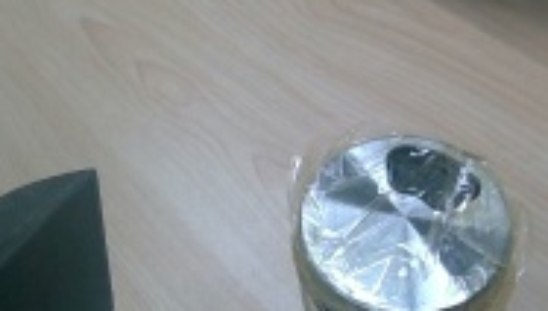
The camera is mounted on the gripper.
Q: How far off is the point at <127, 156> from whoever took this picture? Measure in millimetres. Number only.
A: 395
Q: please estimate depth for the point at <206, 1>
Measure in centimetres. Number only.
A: 48.1
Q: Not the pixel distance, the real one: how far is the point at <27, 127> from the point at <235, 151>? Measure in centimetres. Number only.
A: 13.3
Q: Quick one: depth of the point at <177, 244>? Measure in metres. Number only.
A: 0.354
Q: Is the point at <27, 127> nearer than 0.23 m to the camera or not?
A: no
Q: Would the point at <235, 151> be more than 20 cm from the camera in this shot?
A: yes
